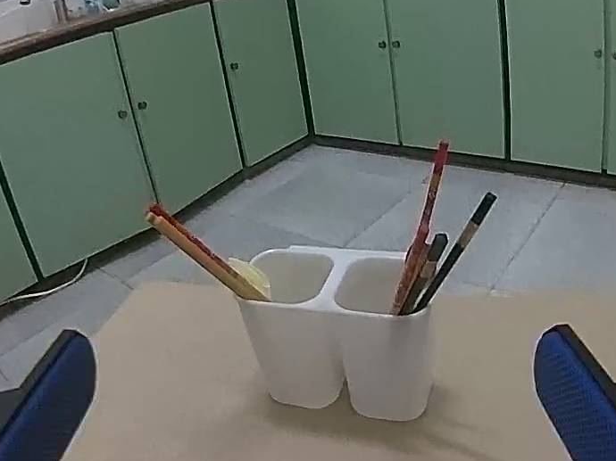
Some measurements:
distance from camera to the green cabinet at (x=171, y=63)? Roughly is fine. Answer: roughly 185 centimeters
